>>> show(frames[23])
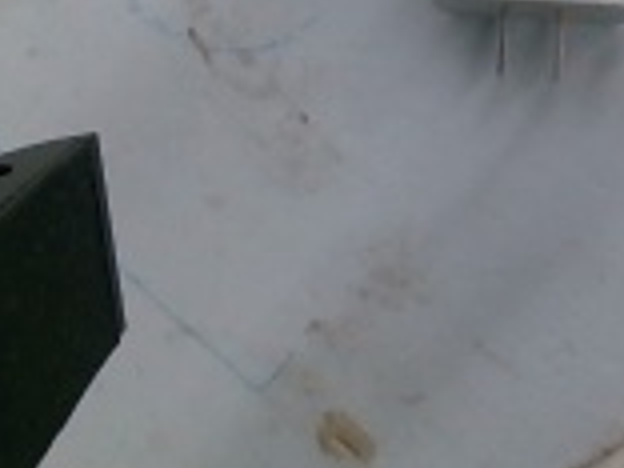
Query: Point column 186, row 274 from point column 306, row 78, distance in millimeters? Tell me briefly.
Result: Just about 58 mm.
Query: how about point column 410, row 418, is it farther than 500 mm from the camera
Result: nope
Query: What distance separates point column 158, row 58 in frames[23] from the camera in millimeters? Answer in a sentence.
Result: It's 228 mm away.
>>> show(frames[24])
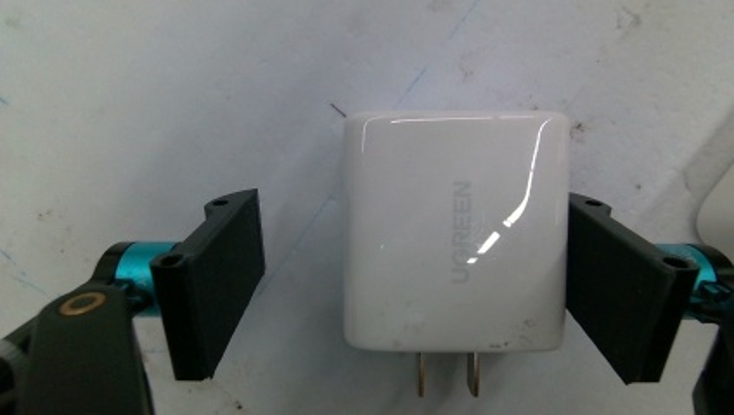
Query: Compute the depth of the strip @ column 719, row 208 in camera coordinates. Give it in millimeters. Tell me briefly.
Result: Approximately 96 mm.
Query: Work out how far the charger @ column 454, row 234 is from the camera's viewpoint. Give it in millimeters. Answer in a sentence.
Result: I'd say 77 mm.
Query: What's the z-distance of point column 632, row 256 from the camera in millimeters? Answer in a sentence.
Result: It's 62 mm away.
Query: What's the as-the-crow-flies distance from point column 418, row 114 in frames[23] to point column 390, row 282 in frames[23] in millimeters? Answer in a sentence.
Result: My estimate is 42 mm.
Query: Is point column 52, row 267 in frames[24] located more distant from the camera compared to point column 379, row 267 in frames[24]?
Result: yep
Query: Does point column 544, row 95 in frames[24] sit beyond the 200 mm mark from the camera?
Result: nope
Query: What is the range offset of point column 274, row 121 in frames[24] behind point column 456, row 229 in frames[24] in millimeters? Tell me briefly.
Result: 25 mm behind.
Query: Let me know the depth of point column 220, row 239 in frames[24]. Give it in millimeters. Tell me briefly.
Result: About 72 mm.
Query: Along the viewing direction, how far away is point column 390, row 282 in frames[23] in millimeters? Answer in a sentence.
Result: Its depth is about 216 mm.
